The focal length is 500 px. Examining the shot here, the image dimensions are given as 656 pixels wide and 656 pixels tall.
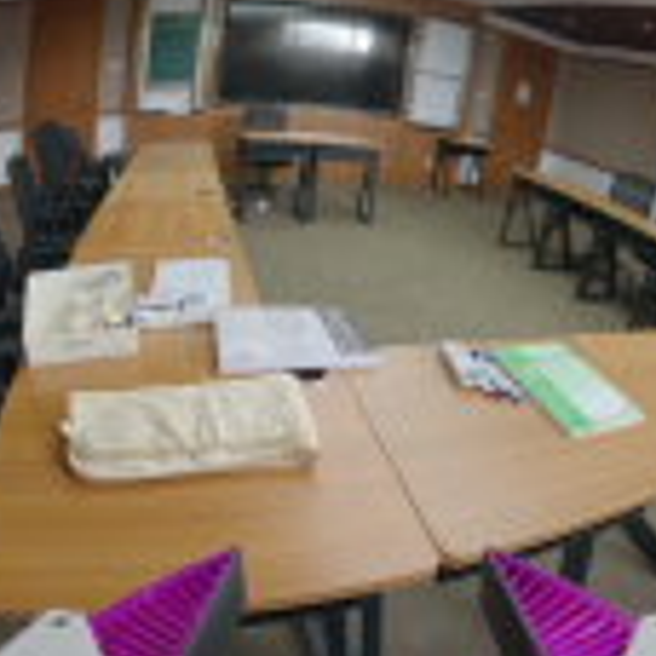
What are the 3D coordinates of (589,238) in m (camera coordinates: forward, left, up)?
(5.266, -3.022, 1.097)

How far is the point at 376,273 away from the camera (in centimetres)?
351.1

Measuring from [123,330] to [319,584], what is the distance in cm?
56.1

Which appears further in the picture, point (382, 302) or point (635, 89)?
point (635, 89)

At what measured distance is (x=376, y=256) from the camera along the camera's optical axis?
3.87 meters

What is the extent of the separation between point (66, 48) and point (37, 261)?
174.17 inches

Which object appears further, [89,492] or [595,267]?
[595,267]

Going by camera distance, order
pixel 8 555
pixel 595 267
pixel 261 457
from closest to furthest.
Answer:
pixel 8 555 → pixel 261 457 → pixel 595 267

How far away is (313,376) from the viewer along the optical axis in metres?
0.86

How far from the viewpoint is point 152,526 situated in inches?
21.15

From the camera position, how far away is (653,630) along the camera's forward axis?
79 mm

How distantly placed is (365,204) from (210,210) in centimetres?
372.5

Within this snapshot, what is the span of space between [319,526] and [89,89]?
6.01 metres

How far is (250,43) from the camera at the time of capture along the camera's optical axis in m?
5.10

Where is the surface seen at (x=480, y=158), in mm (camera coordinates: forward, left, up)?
(6495, -2062, 2388)

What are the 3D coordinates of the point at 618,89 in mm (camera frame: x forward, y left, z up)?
(5441, -3835, 3360)

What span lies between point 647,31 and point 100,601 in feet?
21.12

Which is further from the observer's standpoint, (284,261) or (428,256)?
(428,256)

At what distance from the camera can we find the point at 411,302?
3.15 meters

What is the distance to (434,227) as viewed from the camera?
4.85m

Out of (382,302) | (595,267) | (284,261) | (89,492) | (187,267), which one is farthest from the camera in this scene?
(595,267)

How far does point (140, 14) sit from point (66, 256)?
172.27 inches

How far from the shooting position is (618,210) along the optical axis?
337.4 centimetres
